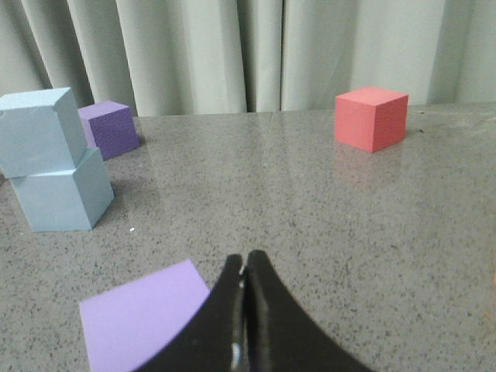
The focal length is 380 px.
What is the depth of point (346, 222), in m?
0.340
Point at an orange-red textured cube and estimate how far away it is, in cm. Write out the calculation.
Location: (370, 114)
Edge pixels: (336, 116), (405, 122)
Size in the image = sqrt((405 - 336)^2 + (122 - 116)^2) = 69 px
Real size ≈ 8.3 cm
Depth = focal length * real size / size in the image = 380 * 8.3 / 69 = 45.7 cm
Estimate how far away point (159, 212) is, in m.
0.382
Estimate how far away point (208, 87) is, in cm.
64.2
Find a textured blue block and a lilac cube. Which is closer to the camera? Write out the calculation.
Textured blue block: at (70, 199), depth ≈ 35.2 cm
Lilac cube: at (109, 128), depth ≈ 50.5 cm
Depths: 35.2 < 50.5
Closer to the camera: textured blue block
